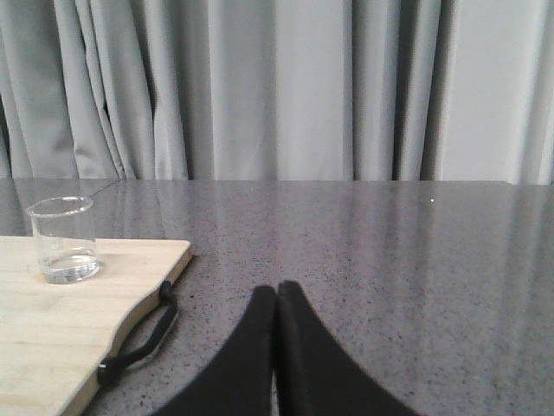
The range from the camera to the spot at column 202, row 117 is 29 inches.
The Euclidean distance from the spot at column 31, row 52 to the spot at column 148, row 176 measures 11 inches.
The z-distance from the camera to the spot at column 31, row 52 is 28 inches.
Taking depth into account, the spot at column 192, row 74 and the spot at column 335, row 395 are 28 inches apart.
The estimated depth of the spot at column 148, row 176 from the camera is 31 inches.
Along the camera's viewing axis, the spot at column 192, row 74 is 29 inches out.
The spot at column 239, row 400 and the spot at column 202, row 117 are 28 inches apart.
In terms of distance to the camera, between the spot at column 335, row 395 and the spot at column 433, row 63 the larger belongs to the spot at column 433, row 63.
